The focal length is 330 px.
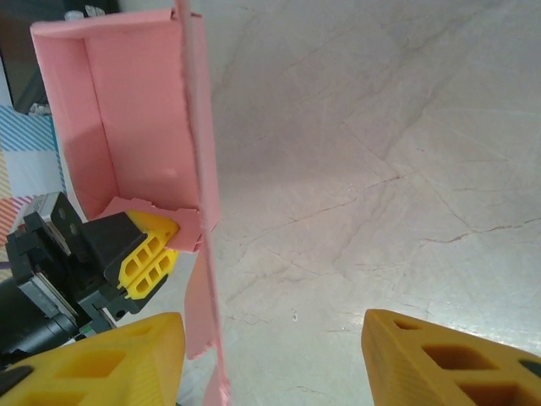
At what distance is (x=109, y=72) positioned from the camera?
24.2 centimetres

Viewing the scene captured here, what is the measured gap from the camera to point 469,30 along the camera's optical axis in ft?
0.624

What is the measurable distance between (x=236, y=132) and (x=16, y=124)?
0.553 meters

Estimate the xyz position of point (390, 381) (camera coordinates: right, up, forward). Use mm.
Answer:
(27, -39, 73)

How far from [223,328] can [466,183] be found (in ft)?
0.960

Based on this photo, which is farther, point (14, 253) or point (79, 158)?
point (79, 158)

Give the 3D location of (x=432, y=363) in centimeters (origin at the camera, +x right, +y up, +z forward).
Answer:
(3.2, -3.0, 6.3)

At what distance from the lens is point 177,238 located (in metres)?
0.254

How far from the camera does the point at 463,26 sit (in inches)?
7.55

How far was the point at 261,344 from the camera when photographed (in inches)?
13.53

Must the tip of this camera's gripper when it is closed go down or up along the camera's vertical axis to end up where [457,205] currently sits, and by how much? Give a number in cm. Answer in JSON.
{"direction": "up", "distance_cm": 3.4}

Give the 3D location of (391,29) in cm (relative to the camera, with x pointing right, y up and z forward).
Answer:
(8.3, 11.5, 21.7)

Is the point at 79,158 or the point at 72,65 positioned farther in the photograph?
the point at 79,158

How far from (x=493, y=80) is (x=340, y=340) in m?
0.217

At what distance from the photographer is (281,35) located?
0.273 m

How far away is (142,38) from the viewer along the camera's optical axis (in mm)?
221

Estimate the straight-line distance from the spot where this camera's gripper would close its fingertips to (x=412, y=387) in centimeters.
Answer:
4.0

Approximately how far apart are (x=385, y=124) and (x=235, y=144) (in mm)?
149

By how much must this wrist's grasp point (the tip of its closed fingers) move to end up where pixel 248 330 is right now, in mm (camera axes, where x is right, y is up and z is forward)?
(-21, -99, 261)

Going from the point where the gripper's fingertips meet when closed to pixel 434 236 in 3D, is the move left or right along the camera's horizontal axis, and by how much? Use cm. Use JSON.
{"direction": "right", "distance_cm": 11.0}

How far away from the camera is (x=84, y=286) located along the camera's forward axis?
0.674 feet

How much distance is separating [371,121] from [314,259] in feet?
0.398

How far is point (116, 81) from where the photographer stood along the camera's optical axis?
0.800 ft

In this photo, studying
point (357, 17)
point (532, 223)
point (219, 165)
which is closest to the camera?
point (532, 223)

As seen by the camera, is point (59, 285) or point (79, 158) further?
point (79, 158)

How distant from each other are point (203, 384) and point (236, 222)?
9.27 inches

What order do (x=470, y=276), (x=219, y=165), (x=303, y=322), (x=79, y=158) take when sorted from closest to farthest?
(x=470, y=276) < (x=79, y=158) < (x=303, y=322) < (x=219, y=165)
